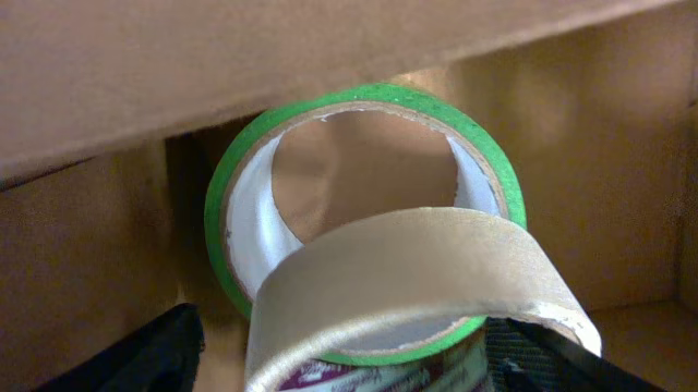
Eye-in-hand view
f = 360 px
Looking through the camera, the spot at <250, 271> is about 11.3 cm away.
distance from the spot at <279, 364> to the spot at <447, 123> is roughly 6.6 cm
Looking at the spot at <447, 123> and the spot at <390, 123>, what sits nearer the lens is the spot at <447, 123>.
